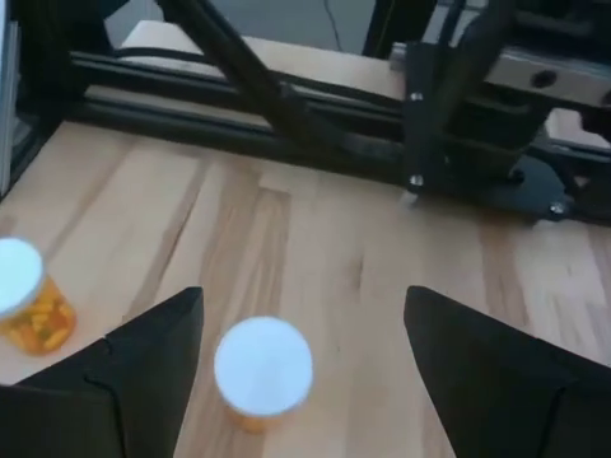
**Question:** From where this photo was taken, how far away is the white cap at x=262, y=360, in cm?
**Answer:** About 18.7 centimetres.

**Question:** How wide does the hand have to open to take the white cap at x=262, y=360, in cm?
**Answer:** I'd estimate 4.4 centimetres.

